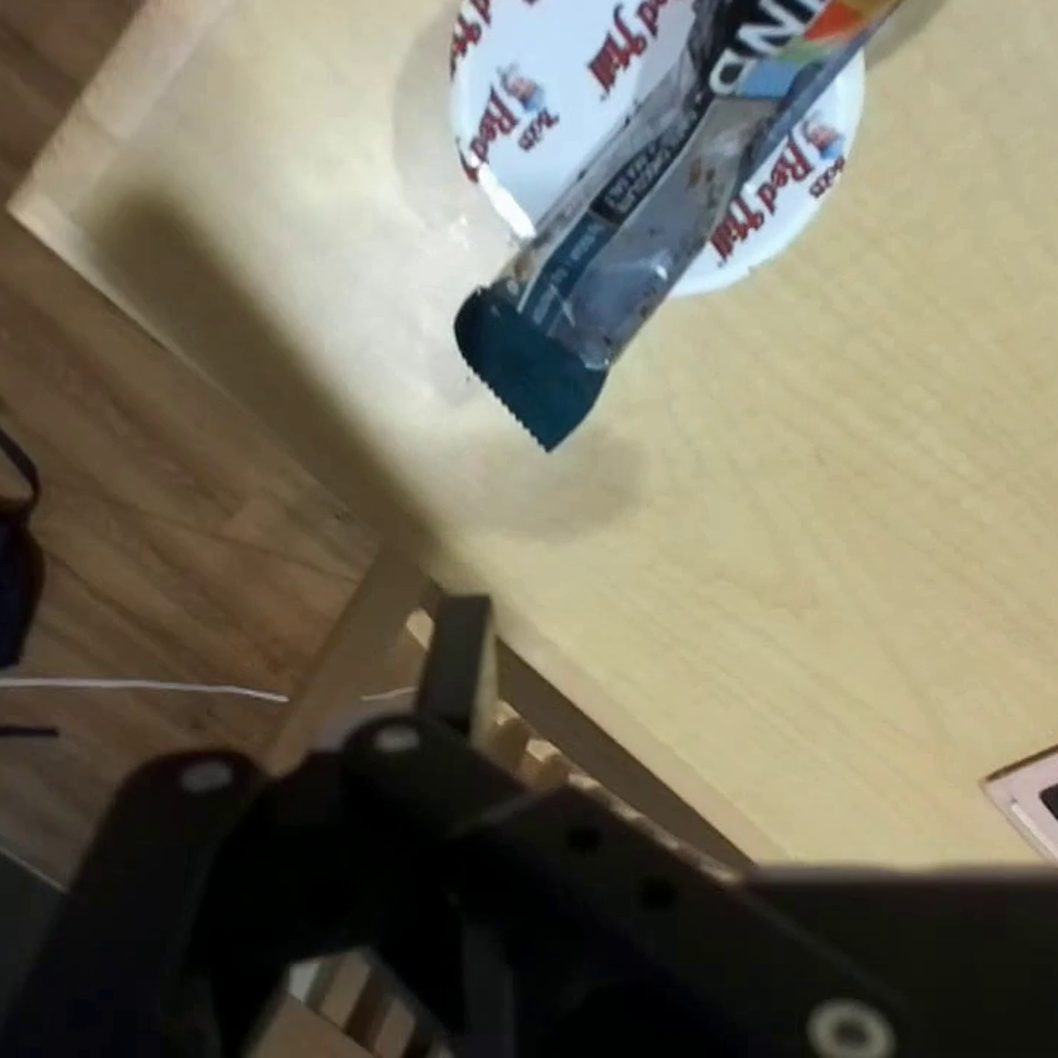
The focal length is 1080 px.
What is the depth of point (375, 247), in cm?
37.6
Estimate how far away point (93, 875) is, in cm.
9.4
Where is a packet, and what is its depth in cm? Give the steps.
Position in the image: (547, 325)
Endpoints: (610, 139), (719, 222)
Size in the image = sqrt((719 - 610)^2 + (222 - 139)^2) = 137 px
Physical size: about 3.1 cm
Distance from the camera = focal length * physical size / size in the image = 1080 * 3.1 / 137 = 24.4 cm
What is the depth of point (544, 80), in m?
0.253
